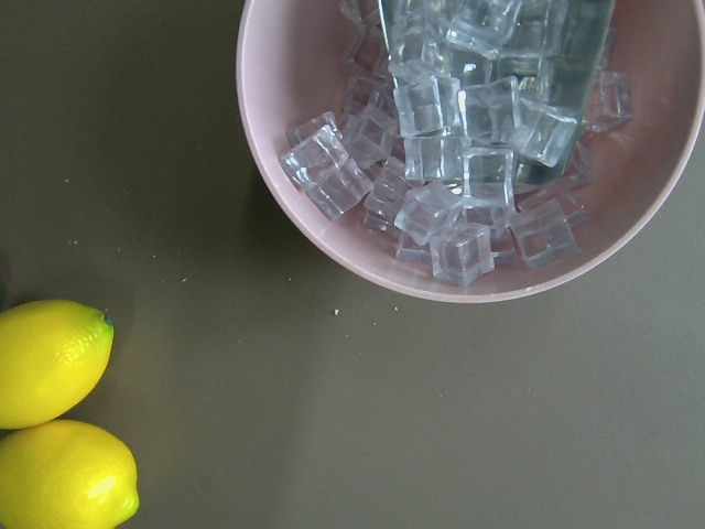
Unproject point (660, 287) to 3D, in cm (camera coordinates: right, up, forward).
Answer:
(19.0, -1.5, 31.5)

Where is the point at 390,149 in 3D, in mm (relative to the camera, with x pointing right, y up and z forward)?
(19, 58, 261)

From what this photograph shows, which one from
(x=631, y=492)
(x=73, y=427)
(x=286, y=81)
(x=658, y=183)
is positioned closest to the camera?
(x=658, y=183)

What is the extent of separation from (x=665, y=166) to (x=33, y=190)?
0.361 m

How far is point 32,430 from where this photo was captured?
0.293 m

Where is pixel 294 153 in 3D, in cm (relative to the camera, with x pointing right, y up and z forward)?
(-2.9, 5.3, 24.8)

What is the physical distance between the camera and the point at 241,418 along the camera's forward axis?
1.084 feet

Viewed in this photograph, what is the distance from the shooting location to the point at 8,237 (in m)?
0.331

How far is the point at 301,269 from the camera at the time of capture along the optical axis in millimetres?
324

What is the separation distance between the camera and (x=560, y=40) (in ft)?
0.740

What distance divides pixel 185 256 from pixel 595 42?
0.833 ft

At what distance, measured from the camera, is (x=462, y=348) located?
1.057ft

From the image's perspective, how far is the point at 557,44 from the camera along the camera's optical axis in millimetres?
226

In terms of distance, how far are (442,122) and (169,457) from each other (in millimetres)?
270

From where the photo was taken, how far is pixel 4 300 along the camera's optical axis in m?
0.333

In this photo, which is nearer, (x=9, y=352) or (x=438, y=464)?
(x=9, y=352)

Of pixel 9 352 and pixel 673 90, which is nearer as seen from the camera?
pixel 673 90

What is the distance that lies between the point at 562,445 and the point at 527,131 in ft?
0.677

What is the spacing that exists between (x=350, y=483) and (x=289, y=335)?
0.340 ft

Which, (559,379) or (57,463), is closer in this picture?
(57,463)

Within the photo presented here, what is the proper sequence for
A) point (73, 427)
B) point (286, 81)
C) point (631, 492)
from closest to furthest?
point (286, 81)
point (73, 427)
point (631, 492)

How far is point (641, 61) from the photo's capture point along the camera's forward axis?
24.8cm

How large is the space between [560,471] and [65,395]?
0.301 m
